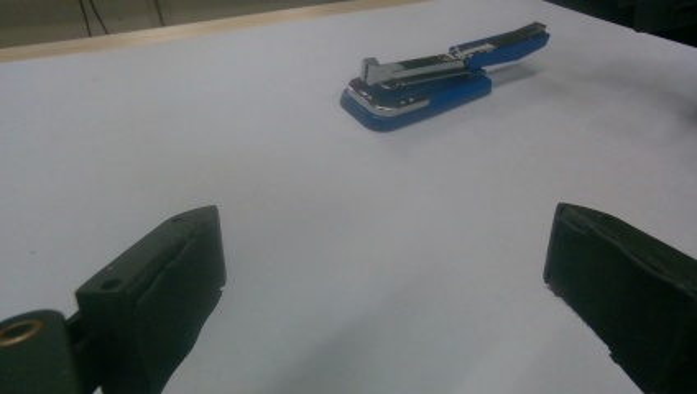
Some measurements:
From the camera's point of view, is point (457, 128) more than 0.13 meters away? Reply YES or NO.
YES
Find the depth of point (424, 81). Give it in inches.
Close to 10.8 inches.
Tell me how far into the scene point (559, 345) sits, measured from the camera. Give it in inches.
6.1 inches, roughly.
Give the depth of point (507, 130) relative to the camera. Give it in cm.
27.5 centimeters, roughly.
